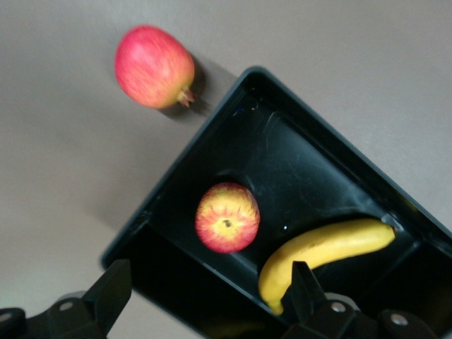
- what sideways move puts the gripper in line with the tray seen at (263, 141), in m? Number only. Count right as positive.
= 0.052
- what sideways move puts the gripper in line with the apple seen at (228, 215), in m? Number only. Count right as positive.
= 0.010
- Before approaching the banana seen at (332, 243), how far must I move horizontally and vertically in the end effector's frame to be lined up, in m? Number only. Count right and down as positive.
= [0.131, 0.034]
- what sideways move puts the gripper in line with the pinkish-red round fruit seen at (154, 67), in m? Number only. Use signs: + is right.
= -0.057
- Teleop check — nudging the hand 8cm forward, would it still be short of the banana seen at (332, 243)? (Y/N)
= Y
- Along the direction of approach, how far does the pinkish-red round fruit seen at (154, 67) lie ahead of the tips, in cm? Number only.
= 9.6
